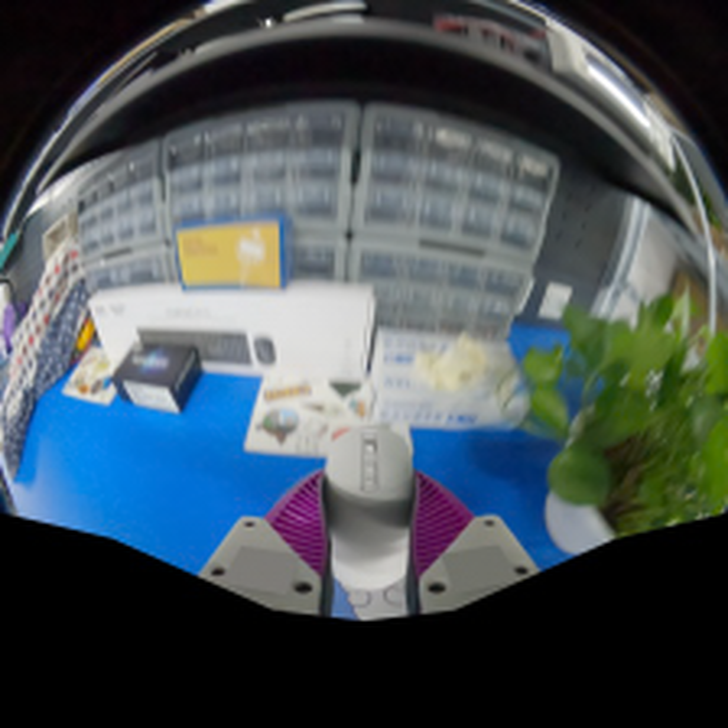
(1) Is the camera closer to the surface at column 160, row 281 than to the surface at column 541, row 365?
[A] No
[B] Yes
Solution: [A]
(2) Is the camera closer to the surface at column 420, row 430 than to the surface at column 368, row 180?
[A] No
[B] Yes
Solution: [A]
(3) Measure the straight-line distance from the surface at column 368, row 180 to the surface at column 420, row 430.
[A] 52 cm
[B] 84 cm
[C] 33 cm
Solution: [C]
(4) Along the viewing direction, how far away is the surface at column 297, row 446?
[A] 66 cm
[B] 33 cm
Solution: [B]
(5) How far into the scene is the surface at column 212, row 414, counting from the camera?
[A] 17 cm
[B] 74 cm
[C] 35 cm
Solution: [C]
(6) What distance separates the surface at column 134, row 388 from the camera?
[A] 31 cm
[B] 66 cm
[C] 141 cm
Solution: [A]
